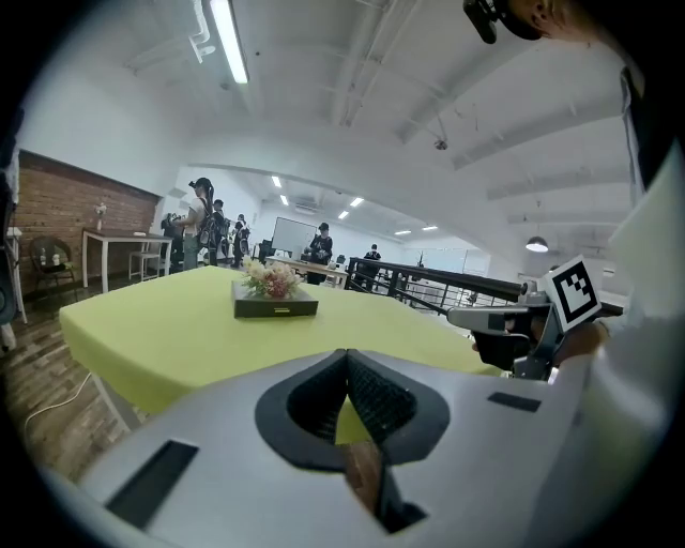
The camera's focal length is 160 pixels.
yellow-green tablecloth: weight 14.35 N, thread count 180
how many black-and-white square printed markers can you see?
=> one
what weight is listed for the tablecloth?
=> 14.35 N
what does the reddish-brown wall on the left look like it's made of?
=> brick
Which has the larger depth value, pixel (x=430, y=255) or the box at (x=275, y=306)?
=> pixel (x=430, y=255)
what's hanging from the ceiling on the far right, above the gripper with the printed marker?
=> a dome-shaped pendant lamp
